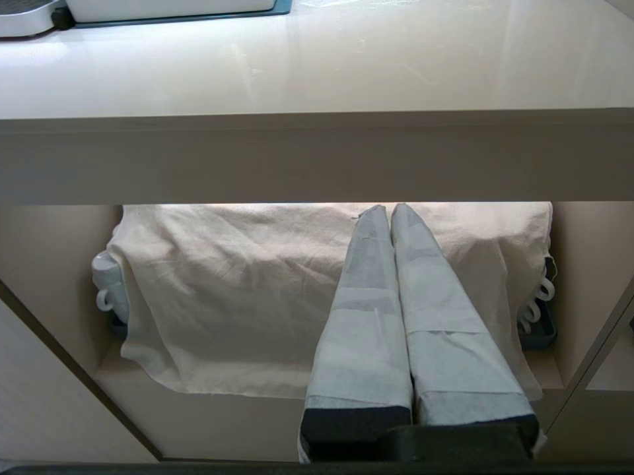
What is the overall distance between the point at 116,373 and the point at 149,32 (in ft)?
1.848

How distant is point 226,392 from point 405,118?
0.570m

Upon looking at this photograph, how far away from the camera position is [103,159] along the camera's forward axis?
1.430ft

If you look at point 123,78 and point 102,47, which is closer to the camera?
point 123,78

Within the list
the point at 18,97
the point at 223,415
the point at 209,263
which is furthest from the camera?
the point at 223,415

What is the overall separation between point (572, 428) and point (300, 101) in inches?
30.65

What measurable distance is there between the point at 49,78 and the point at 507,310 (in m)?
0.667

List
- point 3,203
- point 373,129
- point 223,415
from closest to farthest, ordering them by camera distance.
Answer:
point 373,129, point 3,203, point 223,415

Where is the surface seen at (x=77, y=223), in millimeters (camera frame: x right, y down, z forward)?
(-384, -23, 726)

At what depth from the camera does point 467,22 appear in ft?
1.700

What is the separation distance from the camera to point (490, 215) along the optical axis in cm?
65.6

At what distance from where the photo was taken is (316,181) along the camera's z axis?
426 mm

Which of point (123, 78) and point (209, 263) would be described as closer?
point (123, 78)

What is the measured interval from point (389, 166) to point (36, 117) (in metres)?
0.326

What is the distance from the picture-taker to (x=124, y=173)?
44.6 cm

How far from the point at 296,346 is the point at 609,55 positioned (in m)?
0.596

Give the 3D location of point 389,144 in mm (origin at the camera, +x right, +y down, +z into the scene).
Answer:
(66, -84, 385)

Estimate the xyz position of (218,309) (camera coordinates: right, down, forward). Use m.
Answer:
(-0.166, 0.122, 0.747)

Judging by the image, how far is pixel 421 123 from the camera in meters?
0.364

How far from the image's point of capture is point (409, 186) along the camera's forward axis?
1.371 feet

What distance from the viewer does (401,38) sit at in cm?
49.1

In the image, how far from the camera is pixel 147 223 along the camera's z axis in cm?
76.8

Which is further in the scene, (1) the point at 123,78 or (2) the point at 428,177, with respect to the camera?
(1) the point at 123,78
